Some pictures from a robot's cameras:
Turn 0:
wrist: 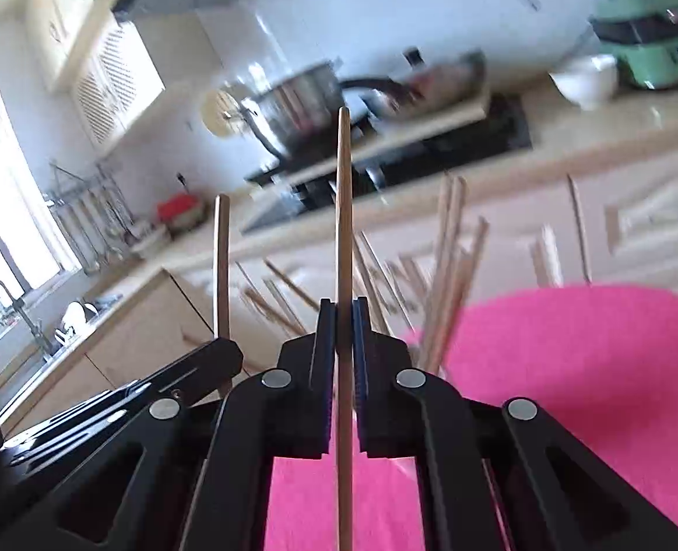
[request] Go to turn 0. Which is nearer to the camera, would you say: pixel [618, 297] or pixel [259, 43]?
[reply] Pixel [618, 297].
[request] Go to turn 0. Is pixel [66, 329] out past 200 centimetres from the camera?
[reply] No.
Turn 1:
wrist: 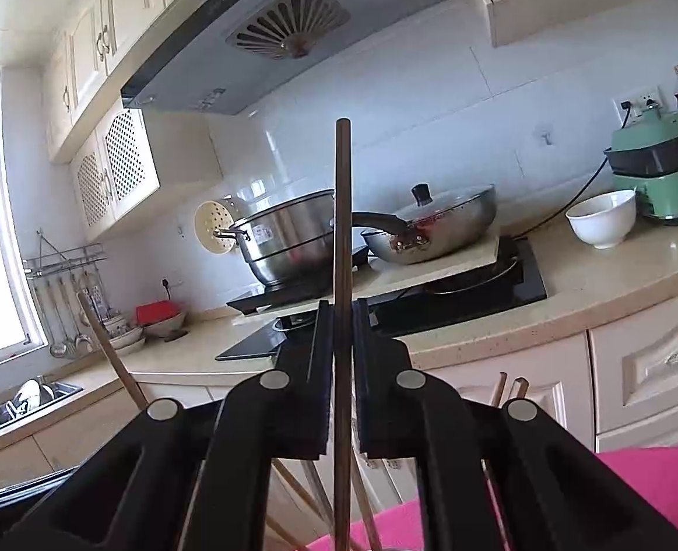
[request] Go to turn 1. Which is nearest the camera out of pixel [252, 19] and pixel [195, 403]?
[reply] Pixel [252, 19].
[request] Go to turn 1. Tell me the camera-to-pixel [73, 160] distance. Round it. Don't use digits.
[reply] One hundred thirty-three centimetres.
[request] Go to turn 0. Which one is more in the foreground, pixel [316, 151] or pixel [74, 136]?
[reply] Pixel [316, 151].
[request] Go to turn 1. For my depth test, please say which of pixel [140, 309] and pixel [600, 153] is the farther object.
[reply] Pixel [140, 309].
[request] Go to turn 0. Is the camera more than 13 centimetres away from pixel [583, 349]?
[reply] Yes.
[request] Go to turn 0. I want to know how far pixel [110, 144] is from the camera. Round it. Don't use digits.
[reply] One hundred thirty-one centimetres.
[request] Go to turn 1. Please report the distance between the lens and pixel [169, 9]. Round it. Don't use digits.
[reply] Seventy-two centimetres.
